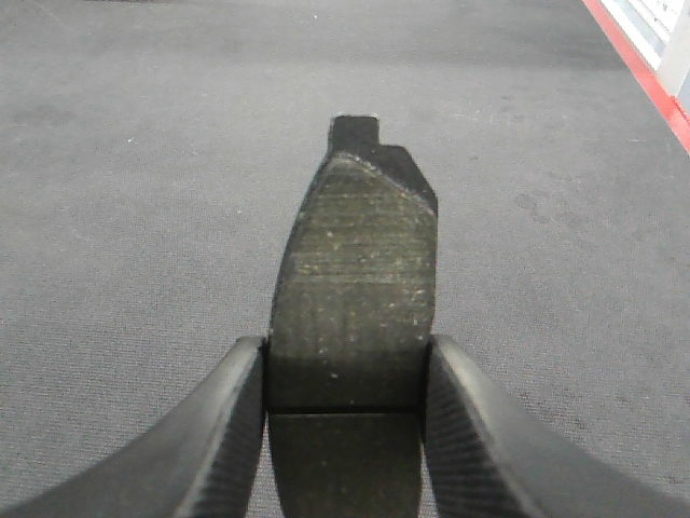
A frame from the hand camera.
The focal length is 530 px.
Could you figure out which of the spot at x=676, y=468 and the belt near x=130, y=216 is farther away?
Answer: The belt near x=130, y=216
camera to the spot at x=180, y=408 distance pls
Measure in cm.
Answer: 8.7 centimeters
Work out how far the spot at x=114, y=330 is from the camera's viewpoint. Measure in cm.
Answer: 40.3 centimeters
